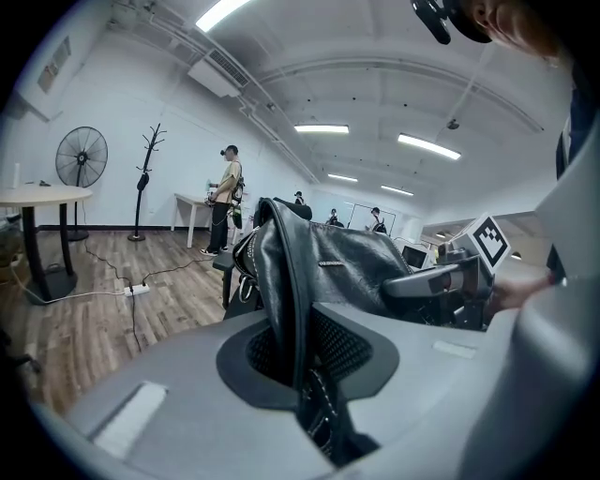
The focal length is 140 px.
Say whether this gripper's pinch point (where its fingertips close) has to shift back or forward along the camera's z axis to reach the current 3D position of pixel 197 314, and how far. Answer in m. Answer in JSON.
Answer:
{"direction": "forward", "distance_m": 0.778}

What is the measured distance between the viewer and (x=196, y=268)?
1.478m

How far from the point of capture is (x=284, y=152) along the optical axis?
4.121m

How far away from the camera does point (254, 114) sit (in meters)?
2.386

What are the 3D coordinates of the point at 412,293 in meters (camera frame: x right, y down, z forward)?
(0.129, 0.066, 0.133)

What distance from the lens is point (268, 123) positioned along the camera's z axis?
10.079 ft

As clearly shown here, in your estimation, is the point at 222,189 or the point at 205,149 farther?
the point at 205,149

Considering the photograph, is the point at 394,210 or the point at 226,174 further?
the point at 394,210

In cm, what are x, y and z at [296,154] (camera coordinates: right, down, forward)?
(-16.7, -294.9, 458.0)

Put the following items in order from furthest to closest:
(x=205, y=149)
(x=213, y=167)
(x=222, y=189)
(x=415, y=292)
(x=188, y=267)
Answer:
(x=213, y=167) > (x=205, y=149) > (x=222, y=189) > (x=188, y=267) > (x=415, y=292)

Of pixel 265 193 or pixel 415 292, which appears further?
pixel 265 193

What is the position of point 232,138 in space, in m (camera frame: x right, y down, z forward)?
(-1.604, -2.329, 2.728)

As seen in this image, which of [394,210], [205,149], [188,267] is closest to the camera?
[188,267]

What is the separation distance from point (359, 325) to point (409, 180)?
6.821m

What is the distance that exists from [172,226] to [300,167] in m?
4.627

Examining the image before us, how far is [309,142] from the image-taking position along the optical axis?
4.562 metres

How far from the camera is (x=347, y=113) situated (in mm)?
2689

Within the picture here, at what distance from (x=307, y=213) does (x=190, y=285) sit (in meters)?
1.336

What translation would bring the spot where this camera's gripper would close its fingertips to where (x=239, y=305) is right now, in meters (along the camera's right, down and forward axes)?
(-0.310, 0.278, 0.510)

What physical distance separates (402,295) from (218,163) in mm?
3647

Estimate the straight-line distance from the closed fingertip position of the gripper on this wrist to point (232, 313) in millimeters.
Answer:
619

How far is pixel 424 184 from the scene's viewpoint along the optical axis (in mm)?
4605

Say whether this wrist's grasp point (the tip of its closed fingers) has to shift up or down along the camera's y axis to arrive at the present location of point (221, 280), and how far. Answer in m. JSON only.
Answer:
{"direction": "down", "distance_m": 0.445}

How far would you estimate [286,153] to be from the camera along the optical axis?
416.2cm

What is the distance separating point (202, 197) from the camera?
2.593 m

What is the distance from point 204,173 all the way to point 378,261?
11.248 feet

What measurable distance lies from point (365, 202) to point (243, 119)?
17.418ft
